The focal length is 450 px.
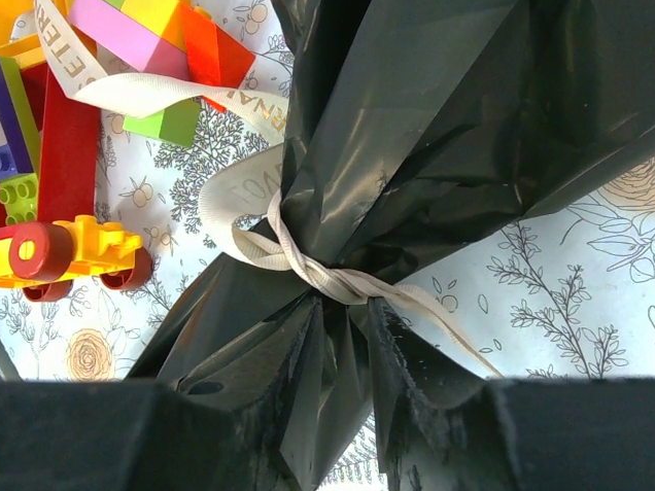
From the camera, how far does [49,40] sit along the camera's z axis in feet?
0.774

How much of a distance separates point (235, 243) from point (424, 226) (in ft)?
0.195

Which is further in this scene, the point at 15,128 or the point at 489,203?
the point at 15,128

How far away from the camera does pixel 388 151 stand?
0.114 meters

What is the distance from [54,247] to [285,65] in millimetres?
137

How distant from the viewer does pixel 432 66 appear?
10.4 centimetres

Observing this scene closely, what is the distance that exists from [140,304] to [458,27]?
0.732 feet

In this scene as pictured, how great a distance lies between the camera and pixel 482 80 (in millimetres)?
110

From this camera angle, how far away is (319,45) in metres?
0.123

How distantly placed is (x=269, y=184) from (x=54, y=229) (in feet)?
0.352

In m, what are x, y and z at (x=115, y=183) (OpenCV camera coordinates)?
(-0.124, -0.036, 0.266)

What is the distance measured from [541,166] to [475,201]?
0.021 meters

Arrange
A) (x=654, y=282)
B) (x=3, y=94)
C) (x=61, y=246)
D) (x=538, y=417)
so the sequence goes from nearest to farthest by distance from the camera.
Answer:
(x=538, y=417) → (x=654, y=282) → (x=61, y=246) → (x=3, y=94)

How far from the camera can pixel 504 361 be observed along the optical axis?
7.15 inches

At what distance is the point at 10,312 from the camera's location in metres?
0.299

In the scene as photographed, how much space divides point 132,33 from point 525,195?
0.200 m

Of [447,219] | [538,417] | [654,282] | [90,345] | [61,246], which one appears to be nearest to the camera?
[538,417]

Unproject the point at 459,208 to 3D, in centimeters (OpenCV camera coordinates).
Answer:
(4.0, -1.1, 13.2)

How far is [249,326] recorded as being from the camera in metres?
0.141

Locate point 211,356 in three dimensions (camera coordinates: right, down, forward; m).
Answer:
(-0.035, 0.033, 0.135)

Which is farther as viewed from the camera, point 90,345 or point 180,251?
point 90,345

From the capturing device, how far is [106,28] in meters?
0.229

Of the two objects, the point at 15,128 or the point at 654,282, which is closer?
the point at 654,282
